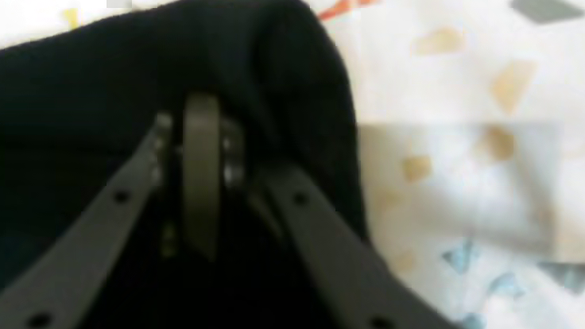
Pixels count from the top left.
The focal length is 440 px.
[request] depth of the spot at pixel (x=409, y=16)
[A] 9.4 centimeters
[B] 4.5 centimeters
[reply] A
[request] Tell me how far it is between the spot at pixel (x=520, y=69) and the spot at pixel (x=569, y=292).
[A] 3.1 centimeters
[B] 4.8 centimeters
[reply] B
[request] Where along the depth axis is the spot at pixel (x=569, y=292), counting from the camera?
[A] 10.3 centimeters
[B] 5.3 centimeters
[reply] A
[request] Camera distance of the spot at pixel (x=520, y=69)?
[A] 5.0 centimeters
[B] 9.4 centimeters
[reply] B
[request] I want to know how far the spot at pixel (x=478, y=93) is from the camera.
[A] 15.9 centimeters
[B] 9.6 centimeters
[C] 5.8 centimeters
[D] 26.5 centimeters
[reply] B
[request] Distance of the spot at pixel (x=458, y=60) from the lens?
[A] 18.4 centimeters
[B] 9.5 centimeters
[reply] B
